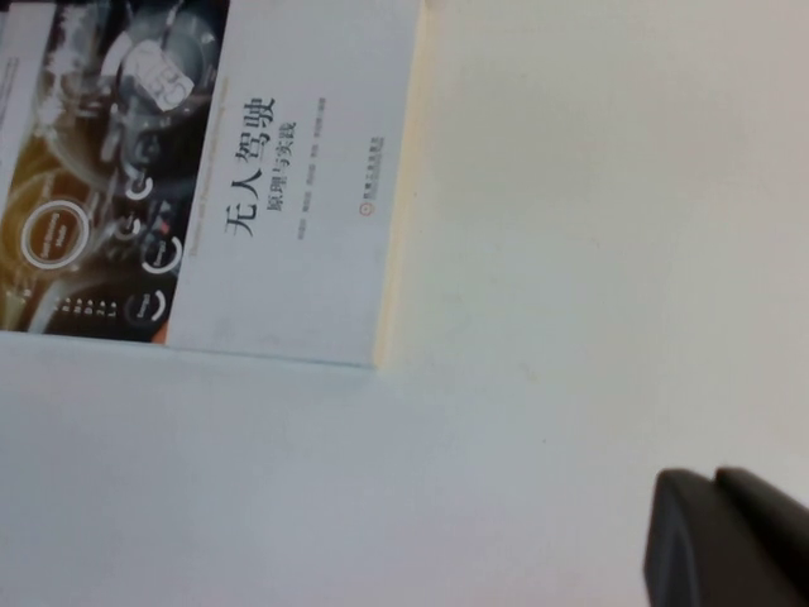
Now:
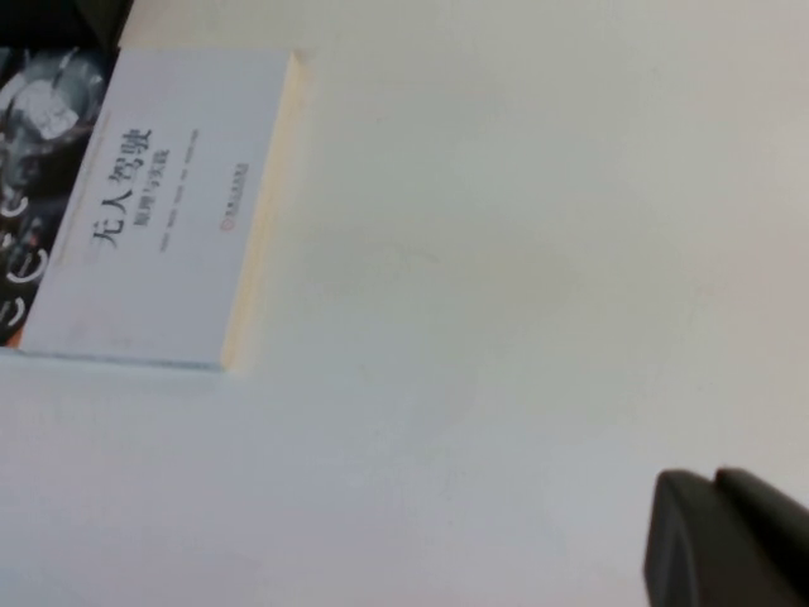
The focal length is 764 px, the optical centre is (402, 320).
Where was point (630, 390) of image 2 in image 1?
out of view
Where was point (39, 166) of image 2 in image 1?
[159, 142]
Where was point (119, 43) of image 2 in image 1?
out of view
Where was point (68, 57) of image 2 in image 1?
[174, 11]
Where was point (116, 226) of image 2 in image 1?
[250, 212]
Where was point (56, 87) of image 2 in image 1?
[165, 49]
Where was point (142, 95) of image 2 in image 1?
[260, 56]
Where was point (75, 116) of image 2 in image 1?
[190, 83]
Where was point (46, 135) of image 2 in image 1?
[162, 106]
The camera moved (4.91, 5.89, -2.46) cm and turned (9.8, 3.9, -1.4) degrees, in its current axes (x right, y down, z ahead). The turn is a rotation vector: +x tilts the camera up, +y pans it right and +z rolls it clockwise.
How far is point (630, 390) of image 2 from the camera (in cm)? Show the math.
In image 1: out of view, so can't triangulate
Depth ~ 34.9 cm
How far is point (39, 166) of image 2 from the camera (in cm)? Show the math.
In image 1: (159, 142)
Lens distortion: small
With the camera's turn undone = (159, 142) rotated by (-9.8, -3.9, 1.4) degrees = (110, 267)
Parallax in y = 267 - 166 = 101 px
Pixels from centre = 267 - 320 = -53 px
Depth = (focal length * move down - pixels from centre * move ahead) / parallax = (764 * 5.89 - (-53) * (-2.46)) / 101 = (4499.96 - 130.38) / 101 = 4369.58 / 101 = 43.3 cm
